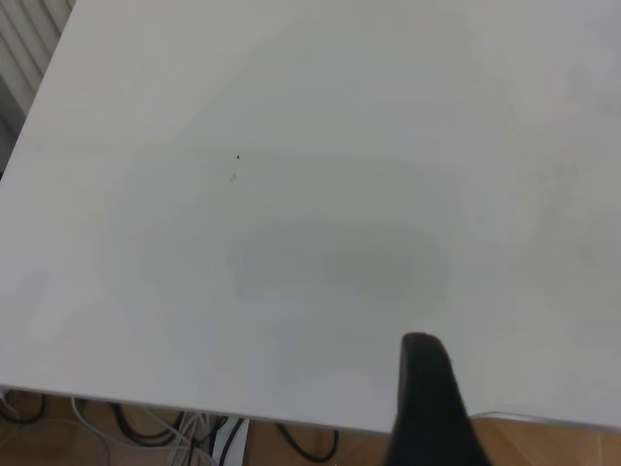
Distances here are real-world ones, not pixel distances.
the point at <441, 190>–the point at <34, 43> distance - 55.2 centimetres
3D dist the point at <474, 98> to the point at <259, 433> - 88.6 centimetres
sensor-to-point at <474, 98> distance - 58.2 centimetres
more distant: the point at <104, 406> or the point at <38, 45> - the point at <104, 406>
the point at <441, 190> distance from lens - 54.0 centimetres
